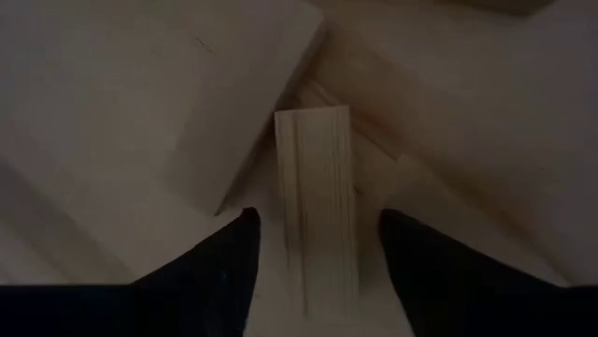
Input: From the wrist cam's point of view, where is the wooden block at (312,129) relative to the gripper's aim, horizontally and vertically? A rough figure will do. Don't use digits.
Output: One centimetre to the left / three centimetres up.
